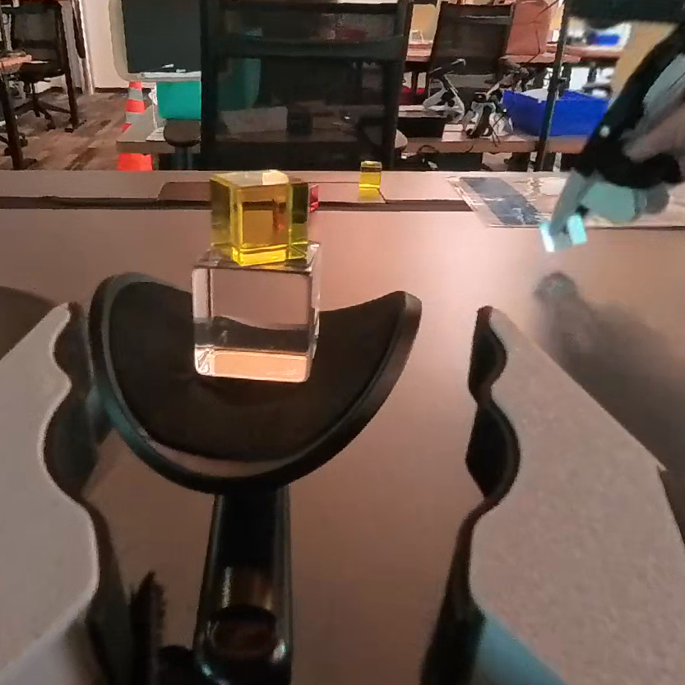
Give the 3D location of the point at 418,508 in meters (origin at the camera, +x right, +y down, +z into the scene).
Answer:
(0.032, 0.074, 0.291)

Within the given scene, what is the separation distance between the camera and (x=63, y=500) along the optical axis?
80 millimetres

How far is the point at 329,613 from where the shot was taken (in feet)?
0.772

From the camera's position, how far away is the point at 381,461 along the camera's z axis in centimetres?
32.1

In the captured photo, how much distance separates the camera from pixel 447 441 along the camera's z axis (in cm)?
34.0

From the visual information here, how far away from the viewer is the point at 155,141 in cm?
185.6

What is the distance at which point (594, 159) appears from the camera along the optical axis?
1.657 feet

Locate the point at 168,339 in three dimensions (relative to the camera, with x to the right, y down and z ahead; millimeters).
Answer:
(-61, 0, 223)

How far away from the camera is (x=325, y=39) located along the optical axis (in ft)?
4.646

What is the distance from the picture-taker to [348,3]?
139.8cm

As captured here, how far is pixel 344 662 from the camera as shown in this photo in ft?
0.712
